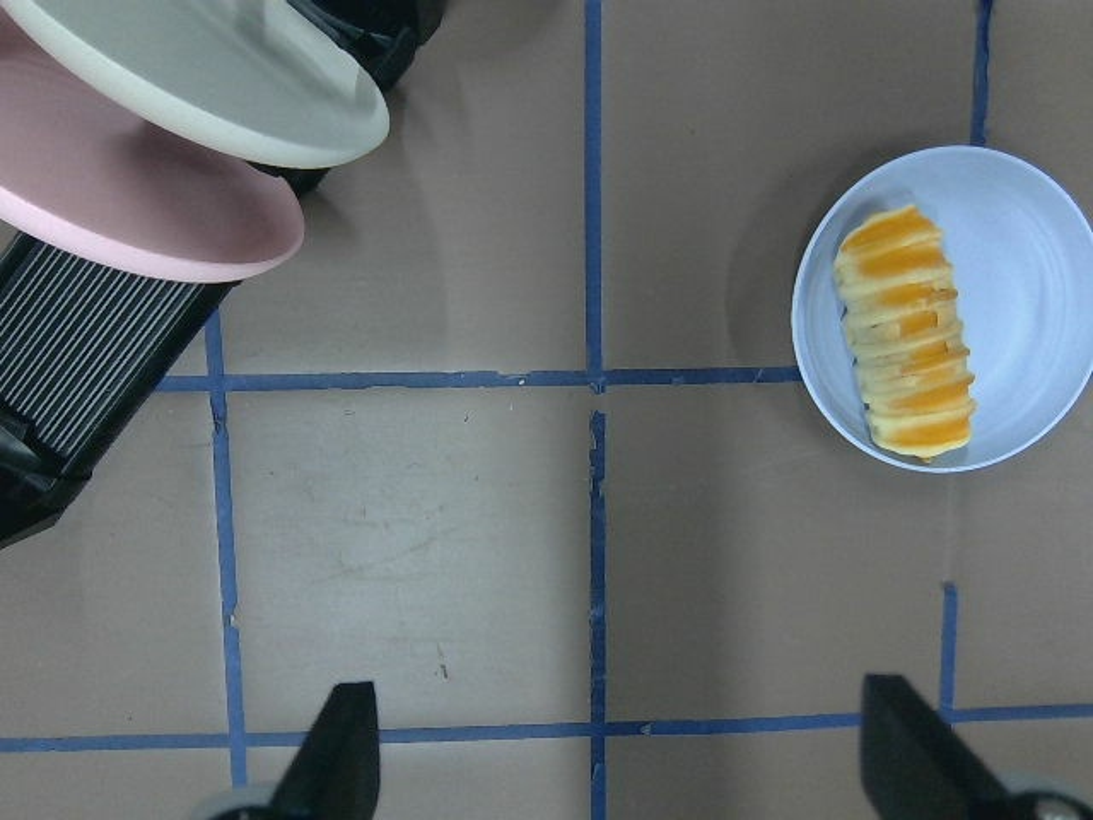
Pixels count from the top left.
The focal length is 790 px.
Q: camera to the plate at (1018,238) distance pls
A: 50.4cm
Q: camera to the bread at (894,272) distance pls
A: 46.3cm
